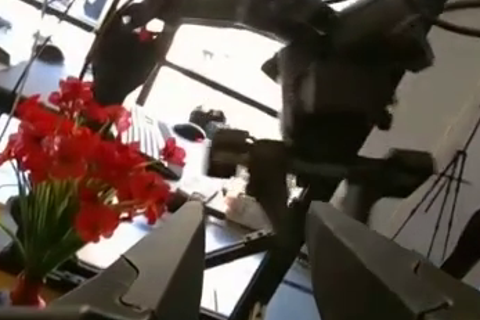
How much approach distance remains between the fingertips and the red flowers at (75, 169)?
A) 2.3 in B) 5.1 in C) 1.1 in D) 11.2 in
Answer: D)
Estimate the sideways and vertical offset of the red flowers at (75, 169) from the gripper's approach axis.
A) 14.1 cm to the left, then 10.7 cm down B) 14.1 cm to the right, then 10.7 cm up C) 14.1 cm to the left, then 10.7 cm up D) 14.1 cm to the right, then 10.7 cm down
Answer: A)
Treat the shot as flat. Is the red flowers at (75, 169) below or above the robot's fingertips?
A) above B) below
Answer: A)
